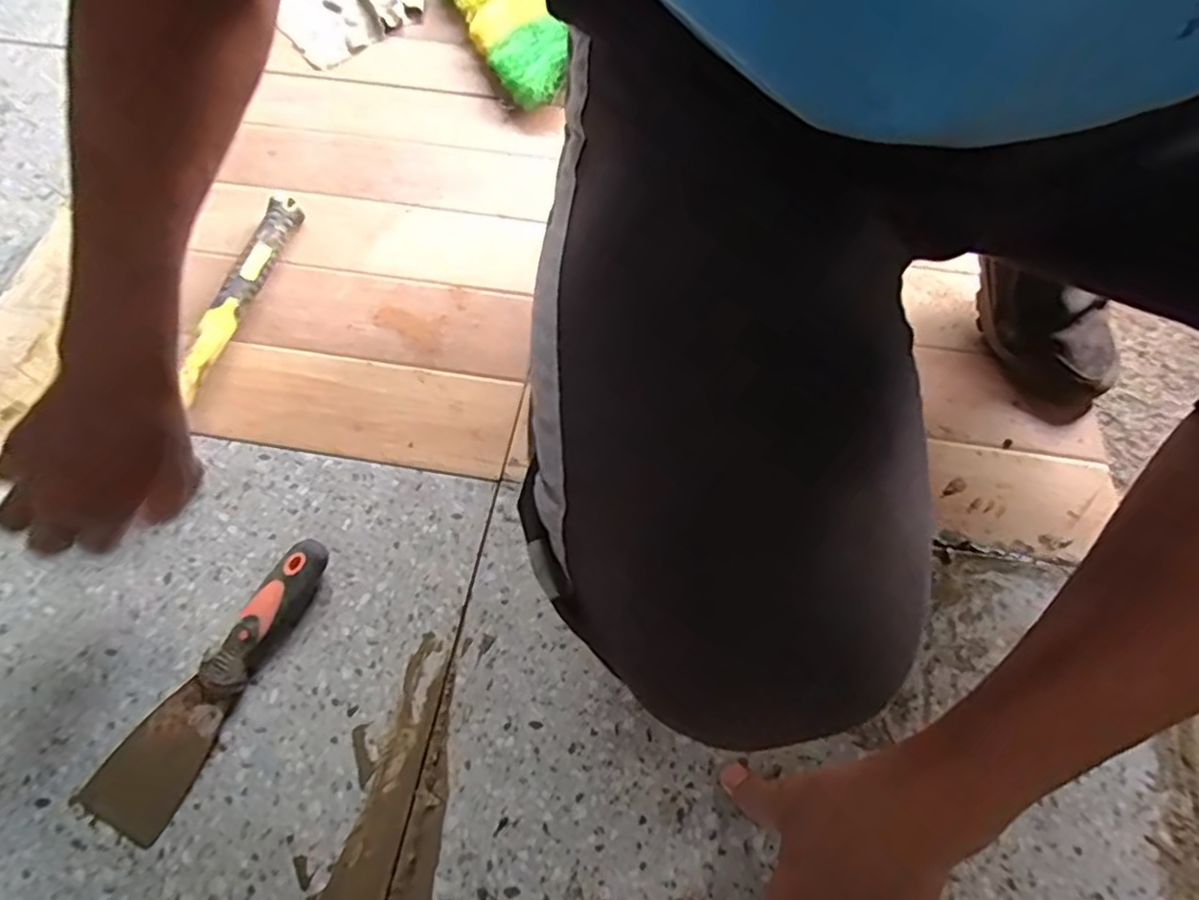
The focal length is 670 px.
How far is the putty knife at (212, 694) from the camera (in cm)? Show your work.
Opposite edges: (327, 553), (108, 826)
Physical span across the line of sight ≈ 23.8 cm
Span in pixels = √((327 − 108)² + (826 − 553)²) = 350 px
Distance from the camera = focal length × physical span ÷ span in pixels = 670 × 23.8 ÷ 350 = 45.6 cm
